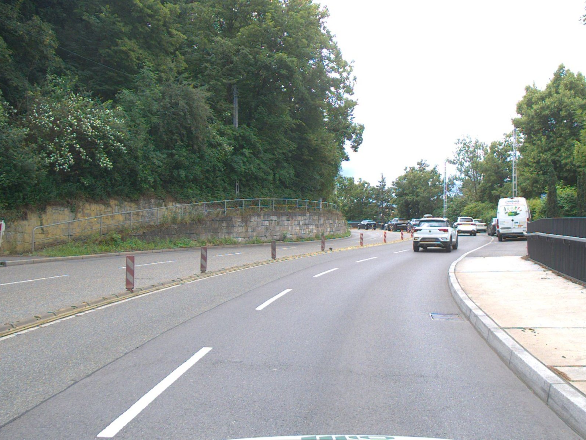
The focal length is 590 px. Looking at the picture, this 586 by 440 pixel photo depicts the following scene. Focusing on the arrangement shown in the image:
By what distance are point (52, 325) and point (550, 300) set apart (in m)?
7.85

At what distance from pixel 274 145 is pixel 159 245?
695 inches

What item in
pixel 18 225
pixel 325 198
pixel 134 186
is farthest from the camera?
pixel 325 198

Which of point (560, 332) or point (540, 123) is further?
point (540, 123)

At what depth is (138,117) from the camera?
92.8ft

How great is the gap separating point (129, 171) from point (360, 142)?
2951cm

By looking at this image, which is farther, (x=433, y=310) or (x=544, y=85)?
(x=544, y=85)

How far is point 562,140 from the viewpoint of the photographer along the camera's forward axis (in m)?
50.2

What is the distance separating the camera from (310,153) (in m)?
45.2

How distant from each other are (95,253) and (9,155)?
4442 millimetres

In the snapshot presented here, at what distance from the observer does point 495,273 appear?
48.4ft

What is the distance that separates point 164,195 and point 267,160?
10.4m

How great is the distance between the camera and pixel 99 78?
31.3m

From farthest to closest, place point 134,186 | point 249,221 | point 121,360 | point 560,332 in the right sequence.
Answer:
1. point 249,221
2. point 134,186
3. point 560,332
4. point 121,360

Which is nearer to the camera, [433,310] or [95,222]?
[433,310]

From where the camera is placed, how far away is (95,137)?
2422cm

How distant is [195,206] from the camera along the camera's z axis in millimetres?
30114

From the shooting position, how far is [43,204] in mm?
23059

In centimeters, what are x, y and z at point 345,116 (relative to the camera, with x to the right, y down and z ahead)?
(407, -767, 4601)

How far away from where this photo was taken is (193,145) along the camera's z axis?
31.9m

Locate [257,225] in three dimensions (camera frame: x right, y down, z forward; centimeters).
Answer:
(-215, 32, 3573)

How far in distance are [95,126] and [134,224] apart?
18.4 ft

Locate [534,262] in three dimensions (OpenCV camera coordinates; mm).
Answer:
(7591, 1271, 18310)
